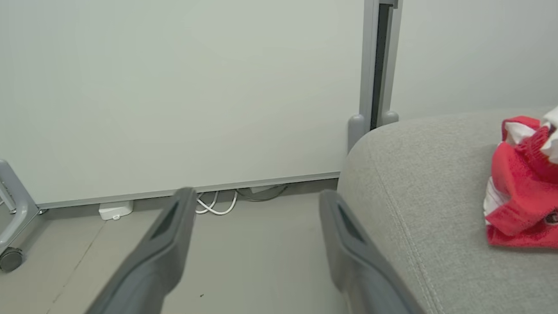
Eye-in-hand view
In this image, which is closer: the surface at (170, 228) or the surface at (244, 297)?
the surface at (170, 228)
When you look at this picture and think about how far things are from the camera, which would you say is nearer, the surface at (70, 231) or the surface at (471, 268)?
the surface at (471, 268)
Depth ordering question: the surface at (476, 103) in front of the surface at (11, 45) relative to the camera? (Y/N)
N
What's the depth of the surface at (36, 205) in this frame? Use cm.
~88.0 cm
Give me the direct distance from the surface at (11, 45) to the surface at (36, 205). Use cm.
~47.5 cm
Could you work out the distance between the surface at (471, 268) and the surface at (70, 231)? Use cm.
~101.1 cm
